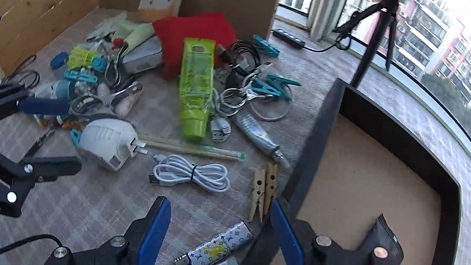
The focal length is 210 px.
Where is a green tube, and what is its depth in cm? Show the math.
Position in the image: (197, 86)
Edge pixels: (178, 88), (213, 91)
Size in the image = sqrt((213 - 178)^2 + (91 - 88)^2) = 35 px
Actual size: about 4.3 cm
Depth = focal length * actual size / size in the image = 210 * 4.3 / 35 = 25.8 cm
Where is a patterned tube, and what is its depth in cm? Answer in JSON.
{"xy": [216, 246], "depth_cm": 18.8}
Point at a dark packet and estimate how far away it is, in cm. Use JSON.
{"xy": [386, 239], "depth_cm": 17.8}
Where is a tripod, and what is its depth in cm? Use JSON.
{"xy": [376, 32], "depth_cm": 22.2}
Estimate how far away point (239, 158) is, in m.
0.24
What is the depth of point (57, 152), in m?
0.24
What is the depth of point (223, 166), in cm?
22.9
